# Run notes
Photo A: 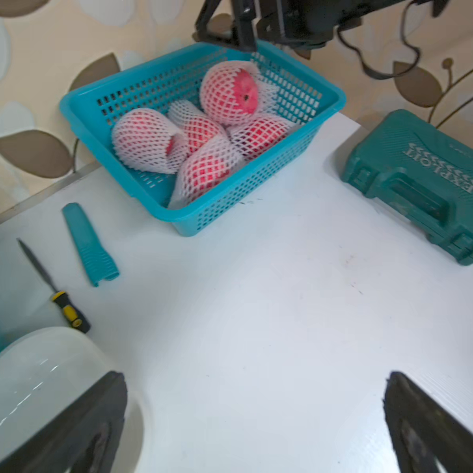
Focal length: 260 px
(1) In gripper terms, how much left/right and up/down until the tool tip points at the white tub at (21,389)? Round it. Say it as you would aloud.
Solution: left twenty-three centimetres; down sixteen centimetres
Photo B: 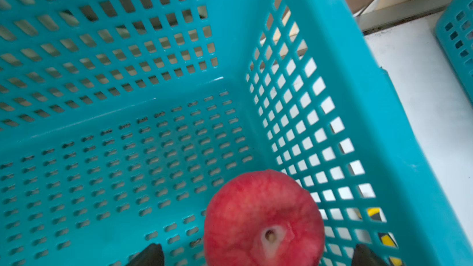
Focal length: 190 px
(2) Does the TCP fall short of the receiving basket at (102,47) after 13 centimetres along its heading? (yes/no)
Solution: no
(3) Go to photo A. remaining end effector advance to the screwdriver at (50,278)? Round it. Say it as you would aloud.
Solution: twenty-one centimetres
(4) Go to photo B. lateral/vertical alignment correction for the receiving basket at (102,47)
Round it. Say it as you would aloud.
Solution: left ten centimetres; up eight centimetres
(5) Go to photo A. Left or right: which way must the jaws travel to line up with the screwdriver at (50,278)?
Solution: left
